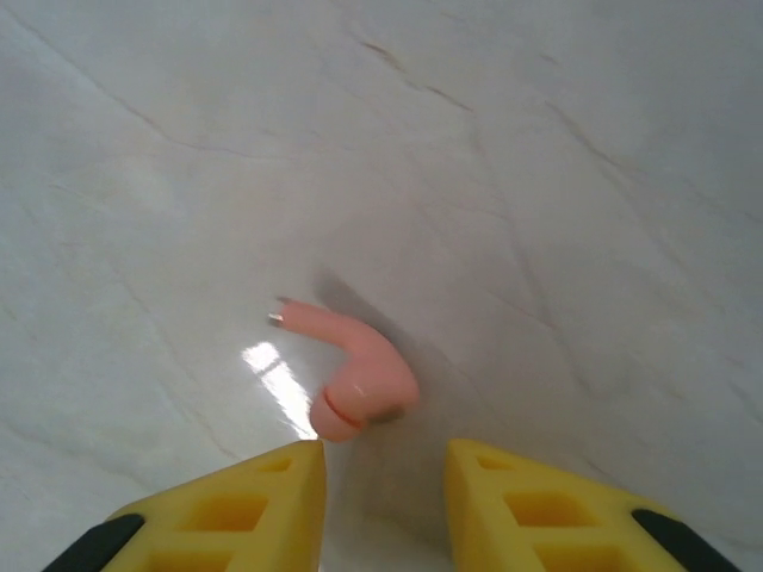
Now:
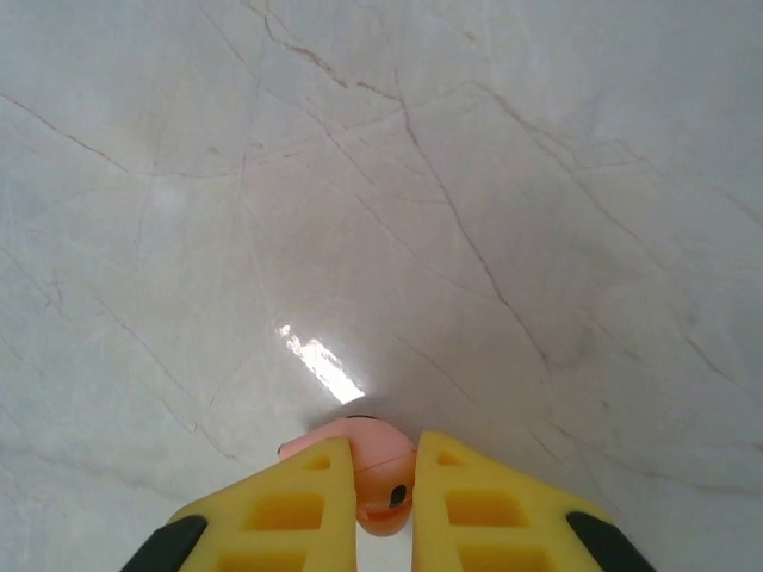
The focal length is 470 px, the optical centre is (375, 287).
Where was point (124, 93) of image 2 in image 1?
[185, 64]
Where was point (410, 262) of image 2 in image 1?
[457, 271]
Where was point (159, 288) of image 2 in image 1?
[183, 264]
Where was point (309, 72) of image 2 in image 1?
[381, 70]
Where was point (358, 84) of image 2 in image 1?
[429, 88]
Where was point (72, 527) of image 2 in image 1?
[31, 512]
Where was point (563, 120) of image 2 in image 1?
[631, 152]
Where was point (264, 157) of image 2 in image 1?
[320, 146]
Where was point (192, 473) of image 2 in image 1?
[182, 466]
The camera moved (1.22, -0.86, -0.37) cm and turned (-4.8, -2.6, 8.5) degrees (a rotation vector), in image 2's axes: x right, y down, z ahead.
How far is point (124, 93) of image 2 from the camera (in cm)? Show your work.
In image 1: (185, 64)
Lens distortion: small
With the camera's turn undone = (185, 64) rotated by (4.8, 2.6, -8.5) degrees = (168, 49)
Disparity in x = 168 - 124 = 44 px
Pixels from centre = 168 - 375 = -207 px
Depth = (focal length * move right - pixels from centre * move ahead) / disparity = (470 * 1.22 - (-207) * (-0.37)) / 44 = (573.4 - 76.59) / 44 = 496.81 / 44 = 11.3 cm
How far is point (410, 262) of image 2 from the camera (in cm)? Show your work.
In image 1: (457, 271)
Lens distortion: small
With the camera's turn undone = (457, 271) rotated by (4.8, 2.6, -8.5) degrees = (474, 217)
Disparity in x = 474 - 410 = 64 px
Pixels from centre = 474 - 375 = 99 px
Depth = (focal length * move right - pixels from centre * move ahead) / disparity = (470 * 1.22 - 99 * (-0.37)) / 64 = (573.4 - (-36.63)) / 64 = 610.03 / 64 = 9.5 cm
